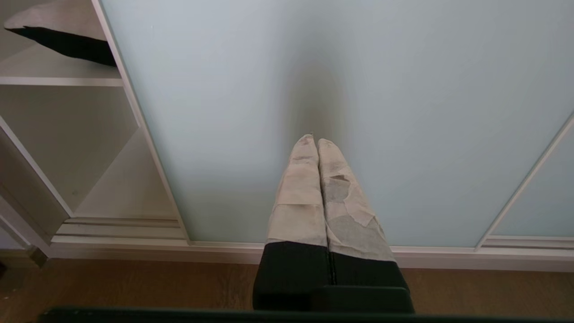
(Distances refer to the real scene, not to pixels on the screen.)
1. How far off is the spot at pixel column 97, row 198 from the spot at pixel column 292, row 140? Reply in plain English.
The distance of the spot at pixel column 292, row 140 from the spot at pixel column 97, row 198 is about 0.717 metres.
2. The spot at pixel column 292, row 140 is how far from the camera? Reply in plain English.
The spot at pixel column 292, row 140 sits 0.588 metres from the camera.
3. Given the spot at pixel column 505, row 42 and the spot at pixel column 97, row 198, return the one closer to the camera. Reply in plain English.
Between the spot at pixel column 505, row 42 and the spot at pixel column 97, row 198, the one that comes first in depth is the spot at pixel column 505, row 42.
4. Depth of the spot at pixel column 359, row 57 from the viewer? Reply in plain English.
From where the picture was taken, the spot at pixel column 359, row 57 is about 0.478 metres away.
